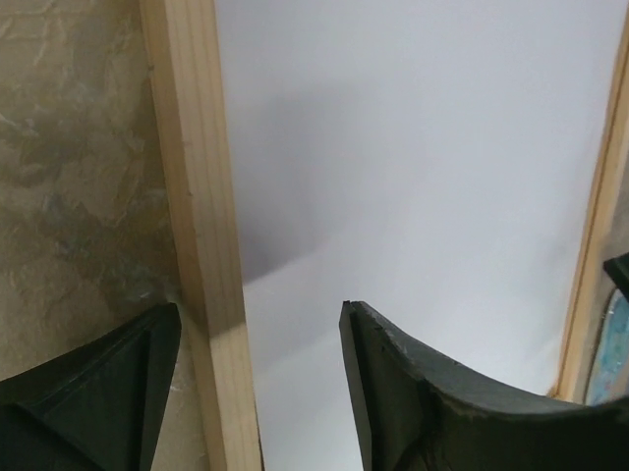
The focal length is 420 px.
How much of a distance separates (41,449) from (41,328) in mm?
73

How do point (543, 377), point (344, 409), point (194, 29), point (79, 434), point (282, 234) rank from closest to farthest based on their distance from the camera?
point (79, 434) → point (194, 29) → point (282, 234) → point (344, 409) → point (543, 377)

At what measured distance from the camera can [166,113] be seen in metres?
0.122

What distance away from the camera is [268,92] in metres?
0.149

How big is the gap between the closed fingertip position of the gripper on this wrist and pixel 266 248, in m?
0.029

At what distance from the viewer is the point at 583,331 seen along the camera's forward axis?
374 mm

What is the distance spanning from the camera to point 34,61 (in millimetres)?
105

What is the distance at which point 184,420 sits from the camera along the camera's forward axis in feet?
0.537

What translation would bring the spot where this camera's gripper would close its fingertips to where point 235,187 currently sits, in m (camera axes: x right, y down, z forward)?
(-0.010, -0.044, 0.004)

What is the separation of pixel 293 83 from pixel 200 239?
0.068 m

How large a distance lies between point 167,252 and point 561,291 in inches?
13.64

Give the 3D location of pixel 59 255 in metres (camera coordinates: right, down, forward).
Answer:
(-0.077, 0.006, 0.120)

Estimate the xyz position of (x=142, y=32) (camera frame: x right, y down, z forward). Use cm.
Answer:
(-5.1, -6.0, 12.0)

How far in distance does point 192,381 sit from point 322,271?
0.235ft

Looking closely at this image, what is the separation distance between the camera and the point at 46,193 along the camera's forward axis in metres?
0.115

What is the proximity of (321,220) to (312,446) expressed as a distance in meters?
0.122

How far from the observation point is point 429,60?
197 millimetres

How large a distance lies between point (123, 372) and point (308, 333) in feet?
0.356

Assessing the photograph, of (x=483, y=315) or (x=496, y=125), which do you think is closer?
(x=496, y=125)

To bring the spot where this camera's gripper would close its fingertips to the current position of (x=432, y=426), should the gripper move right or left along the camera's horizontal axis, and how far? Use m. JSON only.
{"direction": "right", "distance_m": 0.038}

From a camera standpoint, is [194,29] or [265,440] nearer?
[194,29]

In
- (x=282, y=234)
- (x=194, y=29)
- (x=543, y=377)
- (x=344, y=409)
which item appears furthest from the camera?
(x=543, y=377)

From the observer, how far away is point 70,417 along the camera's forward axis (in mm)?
70

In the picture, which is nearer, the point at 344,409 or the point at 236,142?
the point at 236,142

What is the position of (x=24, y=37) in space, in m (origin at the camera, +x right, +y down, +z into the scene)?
(-0.075, -0.051, 0.103)

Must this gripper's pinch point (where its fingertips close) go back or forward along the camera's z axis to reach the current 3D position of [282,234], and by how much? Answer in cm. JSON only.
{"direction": "forward", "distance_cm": 2.3}

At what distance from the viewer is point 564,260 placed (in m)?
0.354
